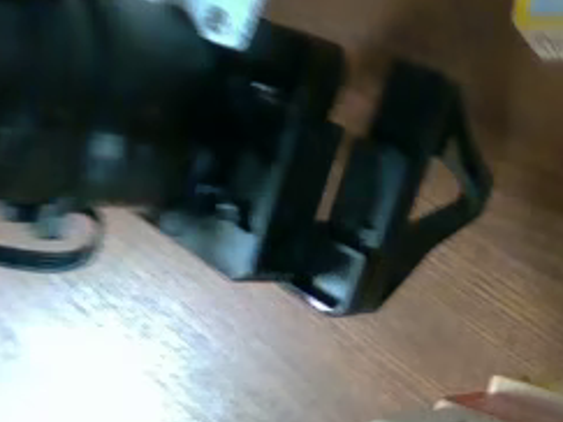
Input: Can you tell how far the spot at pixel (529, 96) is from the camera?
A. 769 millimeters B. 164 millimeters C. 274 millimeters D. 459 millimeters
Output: C
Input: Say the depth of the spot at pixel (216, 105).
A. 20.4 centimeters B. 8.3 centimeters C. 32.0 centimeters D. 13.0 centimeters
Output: A
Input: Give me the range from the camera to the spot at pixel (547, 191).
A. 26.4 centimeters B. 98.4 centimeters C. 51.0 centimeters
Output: A
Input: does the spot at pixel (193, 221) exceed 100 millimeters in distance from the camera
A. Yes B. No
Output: A
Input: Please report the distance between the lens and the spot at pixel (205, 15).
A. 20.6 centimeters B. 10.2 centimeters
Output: A
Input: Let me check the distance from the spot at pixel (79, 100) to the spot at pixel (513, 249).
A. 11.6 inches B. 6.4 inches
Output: B
